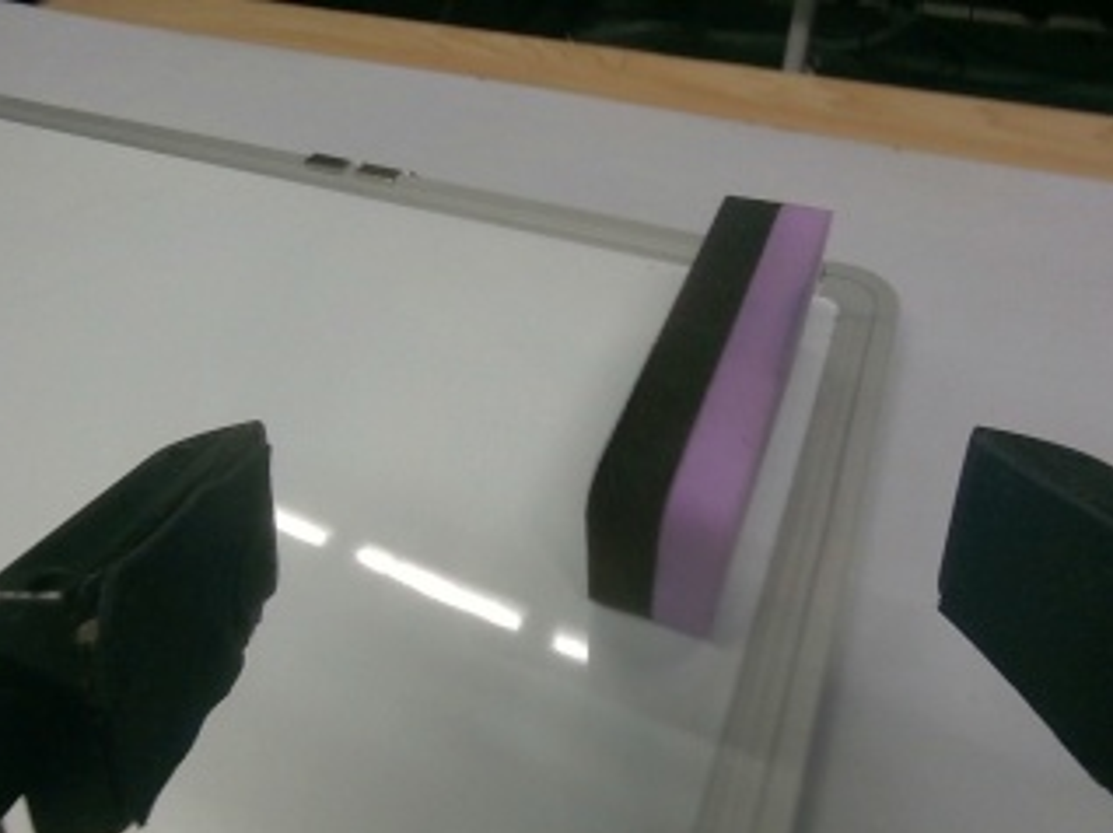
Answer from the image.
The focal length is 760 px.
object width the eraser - 29 millimetres.
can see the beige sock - No.
